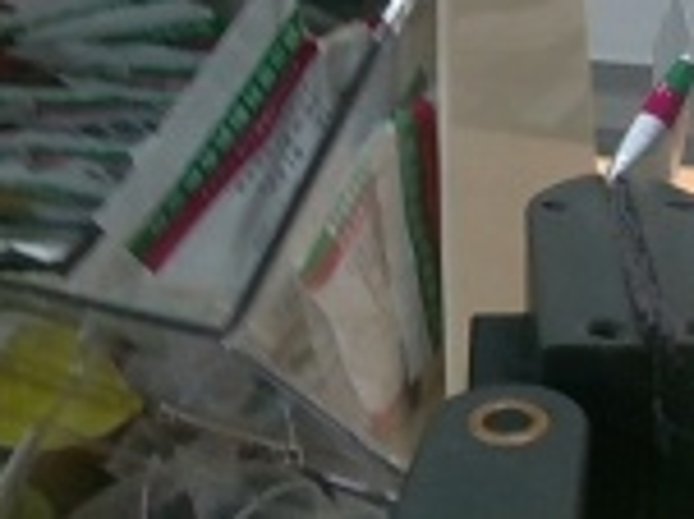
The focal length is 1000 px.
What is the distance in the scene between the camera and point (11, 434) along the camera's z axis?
335 mm

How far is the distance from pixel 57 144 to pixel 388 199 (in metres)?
0.091

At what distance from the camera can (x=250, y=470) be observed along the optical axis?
296 millimetres

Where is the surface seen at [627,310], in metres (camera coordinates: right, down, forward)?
(0.024, 0.004, 0.083)

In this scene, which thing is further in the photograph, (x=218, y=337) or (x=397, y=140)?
(x=397, y=140)

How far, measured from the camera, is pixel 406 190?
205 millimetres

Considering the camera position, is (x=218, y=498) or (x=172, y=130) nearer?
(x=172, y=130)

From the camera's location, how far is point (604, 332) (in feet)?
0.269

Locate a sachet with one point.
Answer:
(650, 117)

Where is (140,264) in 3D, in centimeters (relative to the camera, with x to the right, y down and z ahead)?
(-3.7, 0.1, 19.5)

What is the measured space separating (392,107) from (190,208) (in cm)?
4.3

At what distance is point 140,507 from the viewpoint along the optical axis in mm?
312

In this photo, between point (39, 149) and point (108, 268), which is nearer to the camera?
point (108, 268)

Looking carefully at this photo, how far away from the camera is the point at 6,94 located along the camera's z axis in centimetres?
26.0

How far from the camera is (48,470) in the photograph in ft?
1.057

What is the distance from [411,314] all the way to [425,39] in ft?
0.197

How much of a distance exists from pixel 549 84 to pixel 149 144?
3.86 inches

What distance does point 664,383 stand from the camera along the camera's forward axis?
7.7 cm
